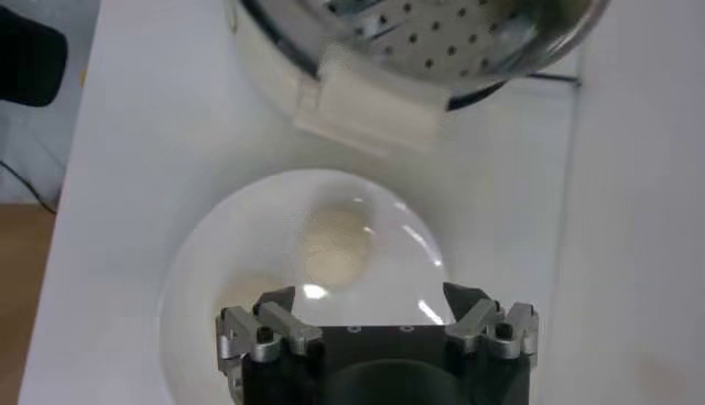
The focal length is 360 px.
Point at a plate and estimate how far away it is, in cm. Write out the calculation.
Pixel: (240, 258)
Edge pixels: (159, 323), (423, 225)
Size in pixels = sqrt((423 - 159)^2 + (323 - 225)^2) = 282 px
Physical size: about 28.8 cm
Distance = focal length * physical size / size in pixels = 360 * 28.8 / 282 = 36.8 cm
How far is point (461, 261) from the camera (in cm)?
45.6
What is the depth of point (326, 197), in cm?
39.3
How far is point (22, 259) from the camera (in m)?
0.985
